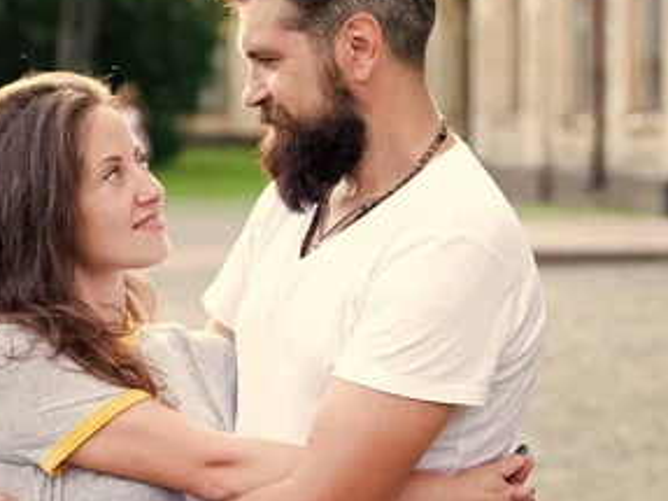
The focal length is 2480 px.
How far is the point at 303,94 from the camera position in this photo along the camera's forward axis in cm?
306

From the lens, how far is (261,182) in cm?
4472

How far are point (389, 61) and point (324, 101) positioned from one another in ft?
0.31

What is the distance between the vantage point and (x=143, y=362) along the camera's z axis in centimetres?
320

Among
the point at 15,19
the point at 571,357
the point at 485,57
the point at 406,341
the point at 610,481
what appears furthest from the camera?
the point at 15,19

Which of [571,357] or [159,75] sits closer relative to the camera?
[571,357]

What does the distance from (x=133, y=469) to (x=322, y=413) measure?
0.28 metres

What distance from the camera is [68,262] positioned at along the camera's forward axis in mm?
3224

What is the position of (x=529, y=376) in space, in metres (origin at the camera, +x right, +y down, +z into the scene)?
(0.24, 0.16, 3.11)

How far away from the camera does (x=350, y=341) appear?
294 cm

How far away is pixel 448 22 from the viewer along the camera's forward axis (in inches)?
1873

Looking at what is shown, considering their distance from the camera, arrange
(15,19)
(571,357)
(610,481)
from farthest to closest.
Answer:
1. (15,19)
2. (571,357)
3. (610,481)

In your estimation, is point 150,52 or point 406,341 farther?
point 150,52

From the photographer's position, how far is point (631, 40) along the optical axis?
32070 millimetres

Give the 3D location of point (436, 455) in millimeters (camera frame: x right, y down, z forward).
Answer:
(127, 254, 3082)

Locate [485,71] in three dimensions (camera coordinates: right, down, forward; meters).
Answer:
(2.35, -2.79, 38.59)

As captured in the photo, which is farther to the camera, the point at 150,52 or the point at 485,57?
the point at 150,52

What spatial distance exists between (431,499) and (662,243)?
19938mm

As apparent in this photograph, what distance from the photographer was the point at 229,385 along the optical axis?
11.2 ft

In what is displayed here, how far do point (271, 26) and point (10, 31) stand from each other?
49154mm

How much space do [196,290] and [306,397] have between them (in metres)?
15.7

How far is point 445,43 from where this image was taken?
1927 inches

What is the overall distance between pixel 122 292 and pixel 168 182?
43.6 metres
